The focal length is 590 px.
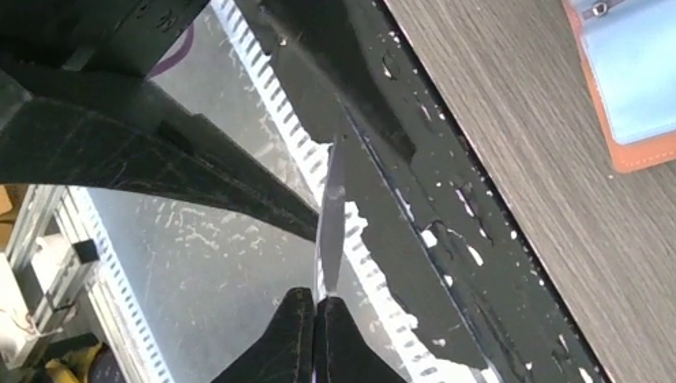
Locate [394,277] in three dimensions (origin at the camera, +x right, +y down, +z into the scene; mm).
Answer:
(39, 59, 404)

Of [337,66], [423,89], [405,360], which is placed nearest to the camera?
[337,66]

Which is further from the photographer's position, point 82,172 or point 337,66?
point 337,66

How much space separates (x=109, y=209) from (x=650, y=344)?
1.887ft

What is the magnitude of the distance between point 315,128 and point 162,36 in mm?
264

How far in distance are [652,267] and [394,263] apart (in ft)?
0.530

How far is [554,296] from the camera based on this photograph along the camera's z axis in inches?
13.02

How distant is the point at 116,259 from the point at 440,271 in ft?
1.491

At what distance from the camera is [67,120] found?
0.114 metres

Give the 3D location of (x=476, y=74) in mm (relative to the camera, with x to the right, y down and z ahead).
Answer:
(78, -66, 339)

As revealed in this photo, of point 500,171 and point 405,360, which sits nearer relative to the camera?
point 500,171

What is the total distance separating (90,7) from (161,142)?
0.106ft

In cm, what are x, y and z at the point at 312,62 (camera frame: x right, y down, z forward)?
(-0.6, -3.2, 14.8)

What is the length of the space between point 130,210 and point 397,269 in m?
0.365

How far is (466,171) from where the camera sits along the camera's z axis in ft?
1.162

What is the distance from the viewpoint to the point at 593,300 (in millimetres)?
315

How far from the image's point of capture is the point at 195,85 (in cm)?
52.0

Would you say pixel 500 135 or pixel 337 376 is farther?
pixel 500 135

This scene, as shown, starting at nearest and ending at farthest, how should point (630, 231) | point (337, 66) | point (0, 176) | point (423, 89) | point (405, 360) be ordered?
point (0, 176)
point (337, 66)
point (630, 231)
point (423, 89)
point (405, 360)

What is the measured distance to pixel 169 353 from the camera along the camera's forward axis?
648 mm

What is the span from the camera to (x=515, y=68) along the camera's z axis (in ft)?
1.059

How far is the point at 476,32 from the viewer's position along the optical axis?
1.099 feet

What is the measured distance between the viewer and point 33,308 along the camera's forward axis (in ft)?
2.862
